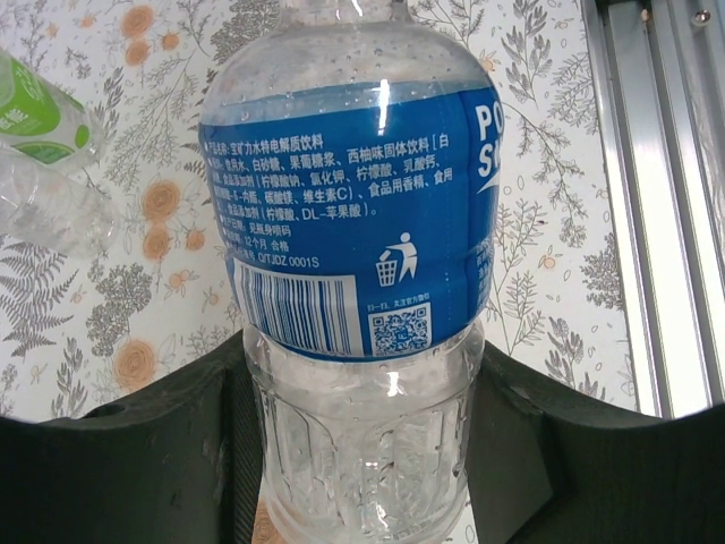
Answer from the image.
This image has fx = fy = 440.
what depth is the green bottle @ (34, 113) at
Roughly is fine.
about 14 inches
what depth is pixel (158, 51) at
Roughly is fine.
about 18 inches
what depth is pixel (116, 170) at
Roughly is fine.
about 17 inches
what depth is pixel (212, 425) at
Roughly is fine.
about 3 inches
